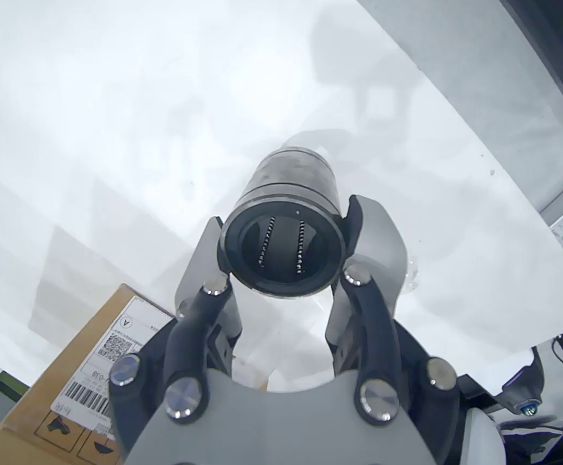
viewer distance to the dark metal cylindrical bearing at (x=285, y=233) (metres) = 0.122
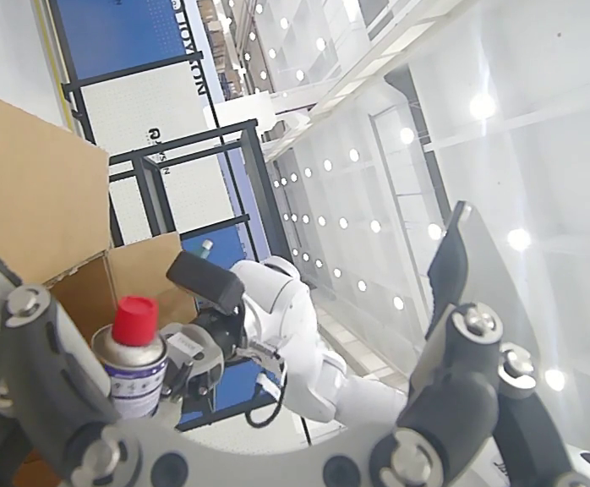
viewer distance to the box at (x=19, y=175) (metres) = 0.233
